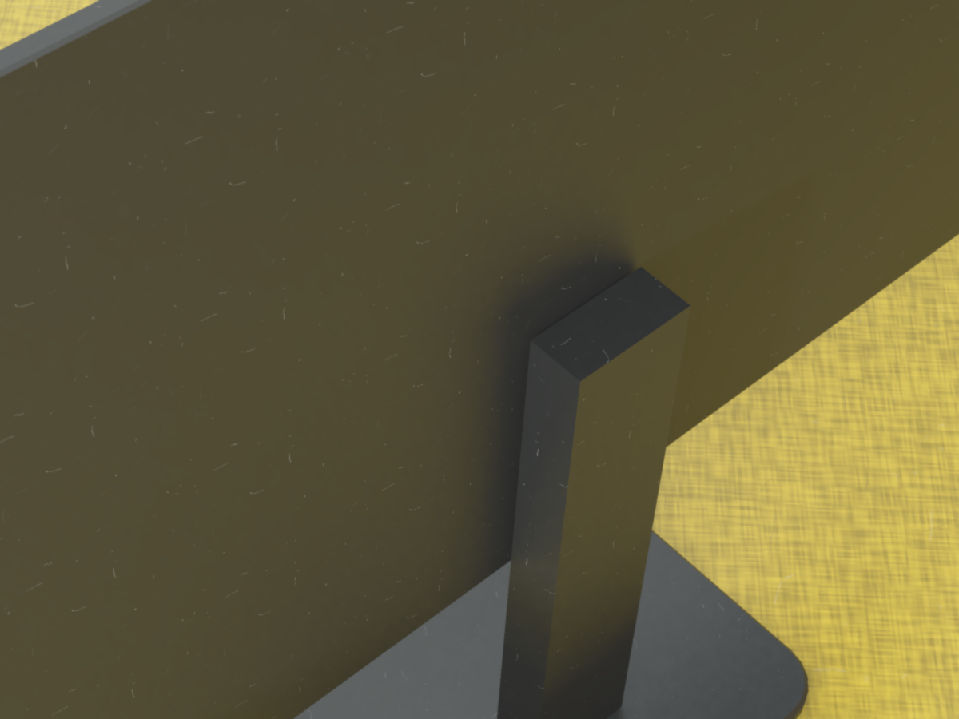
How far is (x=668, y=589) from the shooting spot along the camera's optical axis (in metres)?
1.01

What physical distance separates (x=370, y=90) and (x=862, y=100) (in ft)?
0.95

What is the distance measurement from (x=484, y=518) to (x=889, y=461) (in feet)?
1.10

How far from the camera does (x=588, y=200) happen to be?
2.357ft

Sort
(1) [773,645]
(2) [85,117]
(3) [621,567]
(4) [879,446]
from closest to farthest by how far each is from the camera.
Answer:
(2) [85,117], (3) [621,567], (1) [773,645], (4) [879,446]

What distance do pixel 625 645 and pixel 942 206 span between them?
0.24 meters

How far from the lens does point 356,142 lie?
0.60m

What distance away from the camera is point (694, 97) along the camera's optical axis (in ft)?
2.38

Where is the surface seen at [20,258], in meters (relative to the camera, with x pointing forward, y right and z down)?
(0.533, -0.115, -0.025)

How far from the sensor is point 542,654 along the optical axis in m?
0.87

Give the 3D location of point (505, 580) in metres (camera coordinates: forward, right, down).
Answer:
(1.007, 0.012, 0.105)

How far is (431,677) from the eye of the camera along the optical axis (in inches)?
38.18

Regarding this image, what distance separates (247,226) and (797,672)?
0.48 metres

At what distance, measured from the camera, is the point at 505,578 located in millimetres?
1007

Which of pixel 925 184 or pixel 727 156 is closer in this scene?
pixel 727 156

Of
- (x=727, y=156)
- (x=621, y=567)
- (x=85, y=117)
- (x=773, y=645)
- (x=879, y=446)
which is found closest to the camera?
(x=85, y=117)

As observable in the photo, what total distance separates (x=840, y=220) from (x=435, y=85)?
12.13 inches

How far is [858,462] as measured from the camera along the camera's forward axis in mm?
1075

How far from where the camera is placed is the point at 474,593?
3.284 feet

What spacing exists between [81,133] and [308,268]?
0.12 metres

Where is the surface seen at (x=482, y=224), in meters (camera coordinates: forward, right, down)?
(0.679, 0.001, -0.043)

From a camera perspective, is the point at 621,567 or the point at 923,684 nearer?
the point at 621,567
